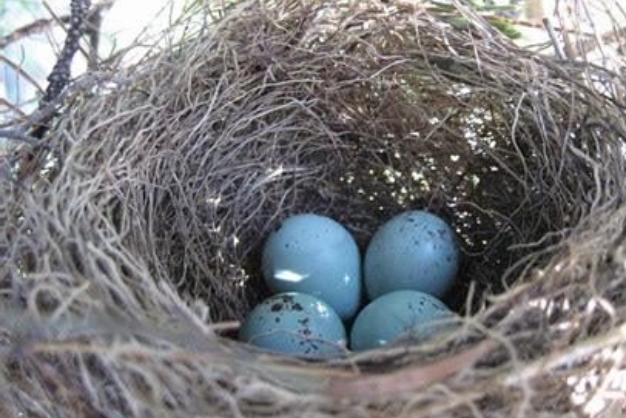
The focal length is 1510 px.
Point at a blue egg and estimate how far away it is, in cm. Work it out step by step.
Position in the image: (315, 262)
Edges: (272, 233), (360, 293)
Size in the image = sqrt((360 - 272)^2 + (293 - 233)^2) = 107 px
True size: about 2.1 cm
Distance from the camera = focal length * true size / size in the image = 1510 * 2.1 / 107 = 29.6 cm
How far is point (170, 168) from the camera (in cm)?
28.5
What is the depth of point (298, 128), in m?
0.31
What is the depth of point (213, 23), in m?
0.29
